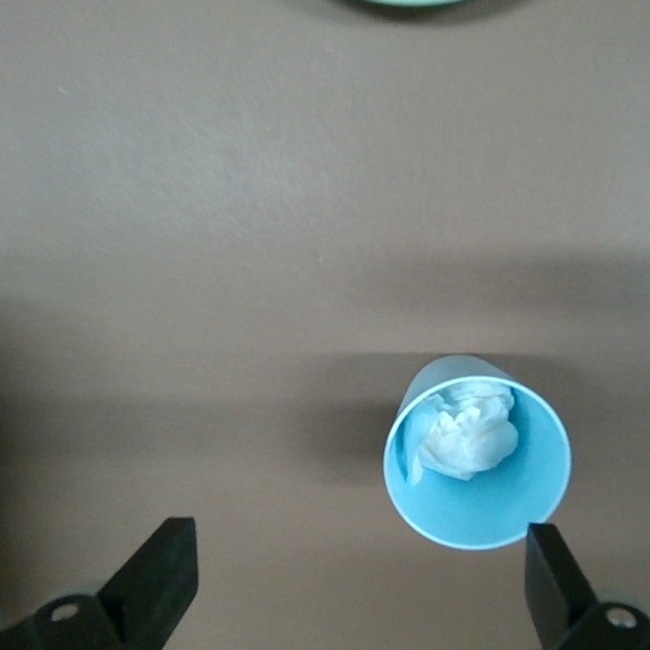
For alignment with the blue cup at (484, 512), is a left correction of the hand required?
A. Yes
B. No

B

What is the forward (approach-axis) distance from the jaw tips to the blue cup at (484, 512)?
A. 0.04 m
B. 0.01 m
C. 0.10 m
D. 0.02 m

C

